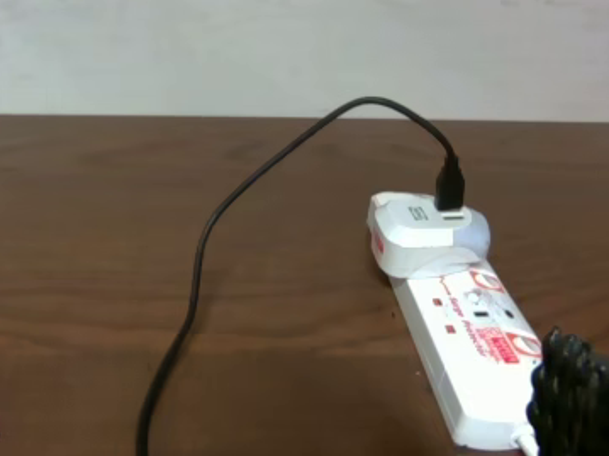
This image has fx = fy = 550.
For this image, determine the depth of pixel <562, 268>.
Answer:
422 mm
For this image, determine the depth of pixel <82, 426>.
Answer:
275 mm
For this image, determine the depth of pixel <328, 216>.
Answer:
458 mm
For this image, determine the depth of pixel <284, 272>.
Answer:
392 mm
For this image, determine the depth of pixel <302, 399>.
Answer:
304 mm
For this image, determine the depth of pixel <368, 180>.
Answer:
512 mm
